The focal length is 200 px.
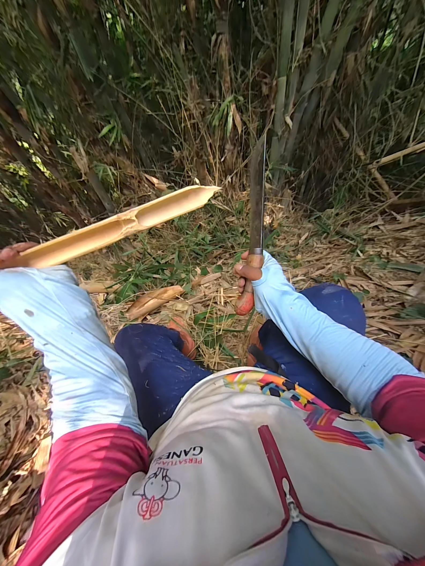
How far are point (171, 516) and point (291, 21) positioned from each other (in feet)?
8.528

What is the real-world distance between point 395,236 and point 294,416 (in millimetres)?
2151

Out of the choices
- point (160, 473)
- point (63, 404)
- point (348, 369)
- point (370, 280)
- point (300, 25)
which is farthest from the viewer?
point (300, 25)

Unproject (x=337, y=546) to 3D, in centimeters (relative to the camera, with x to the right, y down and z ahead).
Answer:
(7.5, 15.9, 12.3)

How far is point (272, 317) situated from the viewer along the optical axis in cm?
37.3

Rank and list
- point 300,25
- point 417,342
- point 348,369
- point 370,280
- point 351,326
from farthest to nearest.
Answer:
point 300,25 > point 370,280 > point 417,342 > point 351,326 > point 348,369

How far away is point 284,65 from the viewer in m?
1.647

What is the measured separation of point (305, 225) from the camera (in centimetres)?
252.4

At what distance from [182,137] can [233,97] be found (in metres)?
0.502

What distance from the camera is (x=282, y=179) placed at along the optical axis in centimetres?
237.7

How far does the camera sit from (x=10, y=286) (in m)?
0.258

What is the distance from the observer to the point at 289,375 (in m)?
0.432

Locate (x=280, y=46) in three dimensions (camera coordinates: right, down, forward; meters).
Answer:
(0.533, -1.862, 1.611)

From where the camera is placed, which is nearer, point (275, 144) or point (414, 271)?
point (414, 271)

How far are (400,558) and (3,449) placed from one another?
1332 millimetres

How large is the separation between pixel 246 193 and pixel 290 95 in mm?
875

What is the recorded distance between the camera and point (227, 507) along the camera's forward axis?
0.159m

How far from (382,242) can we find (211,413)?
6.932 feet

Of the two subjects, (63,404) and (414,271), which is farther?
(414,271)

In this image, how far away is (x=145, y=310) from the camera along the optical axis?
1127 mm

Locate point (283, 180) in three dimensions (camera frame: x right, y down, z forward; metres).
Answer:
(0.826, -1.201, 2.383)

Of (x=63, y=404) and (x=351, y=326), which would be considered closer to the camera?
(x=63, y=404)

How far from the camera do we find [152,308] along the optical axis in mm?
1150
